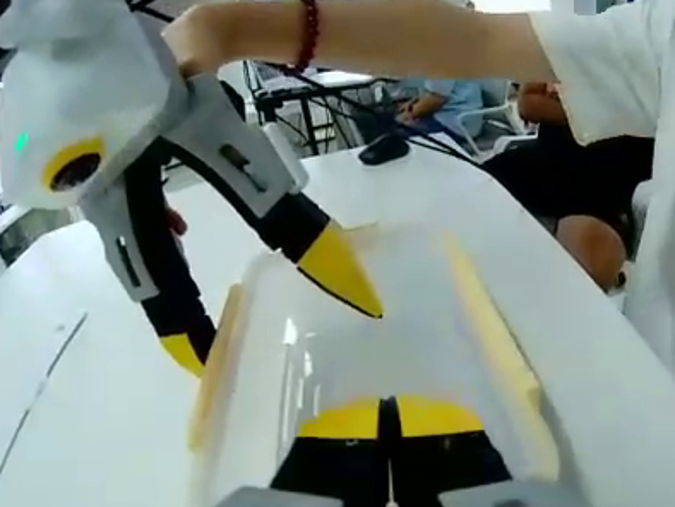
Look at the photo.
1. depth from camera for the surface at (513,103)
1.476 m
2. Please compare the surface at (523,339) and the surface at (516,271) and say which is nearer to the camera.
the surface at (523,339)
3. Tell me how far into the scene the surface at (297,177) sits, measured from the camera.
0.149 m
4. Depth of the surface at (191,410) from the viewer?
0.246 m
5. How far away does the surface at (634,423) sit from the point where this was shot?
0.140 m
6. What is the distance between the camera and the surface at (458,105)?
1.573 m
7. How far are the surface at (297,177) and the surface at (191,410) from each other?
0.206 m
